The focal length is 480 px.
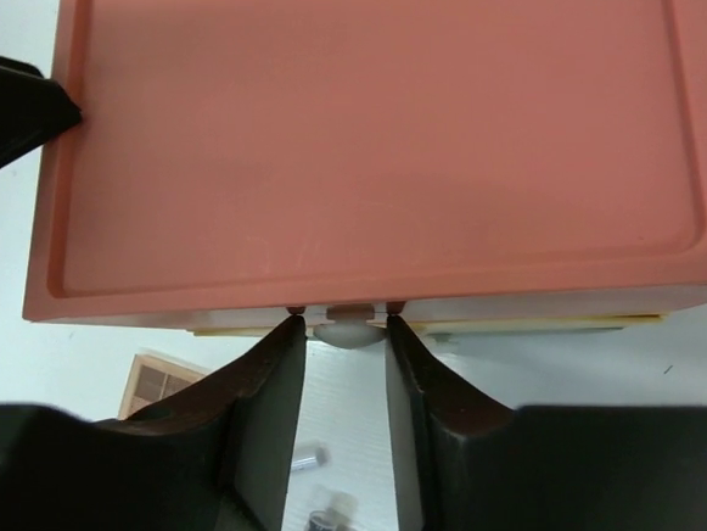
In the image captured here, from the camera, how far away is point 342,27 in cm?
12.2

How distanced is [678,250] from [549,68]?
0.048 m

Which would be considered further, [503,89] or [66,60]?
[66,60]

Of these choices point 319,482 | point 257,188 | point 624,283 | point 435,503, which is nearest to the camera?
point 435,503

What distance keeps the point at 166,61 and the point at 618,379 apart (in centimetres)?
28.1

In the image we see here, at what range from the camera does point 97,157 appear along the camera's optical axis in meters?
0.145

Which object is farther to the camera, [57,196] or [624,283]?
[57,196]

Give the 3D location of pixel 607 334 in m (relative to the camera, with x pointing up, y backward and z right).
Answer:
(-0.041, -0.282, 0.152)

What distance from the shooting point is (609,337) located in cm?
28.1

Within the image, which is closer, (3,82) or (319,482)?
(3,82)

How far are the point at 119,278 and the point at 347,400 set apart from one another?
0.222m

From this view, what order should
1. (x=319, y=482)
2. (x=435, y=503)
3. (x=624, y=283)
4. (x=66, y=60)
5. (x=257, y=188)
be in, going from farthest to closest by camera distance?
(x=319, y=482) > (x=66, y=60) > (x=257, y=188) > (x=624, y=283) > (x=435, y=503)

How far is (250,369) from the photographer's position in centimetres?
9.9

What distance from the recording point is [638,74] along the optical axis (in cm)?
9.9

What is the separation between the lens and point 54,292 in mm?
139

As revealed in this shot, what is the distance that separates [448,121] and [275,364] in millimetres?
68

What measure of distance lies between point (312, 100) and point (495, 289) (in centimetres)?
6.6

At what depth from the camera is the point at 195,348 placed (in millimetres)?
378

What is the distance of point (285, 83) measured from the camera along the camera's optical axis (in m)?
0.127

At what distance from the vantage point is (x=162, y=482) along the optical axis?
0.053 metres

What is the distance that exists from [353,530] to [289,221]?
0.265 meters

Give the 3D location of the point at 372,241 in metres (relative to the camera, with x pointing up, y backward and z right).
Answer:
(0.006, -0.116, 0.005)

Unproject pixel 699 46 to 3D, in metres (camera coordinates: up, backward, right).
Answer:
(0.045, -0.095, 0.071)
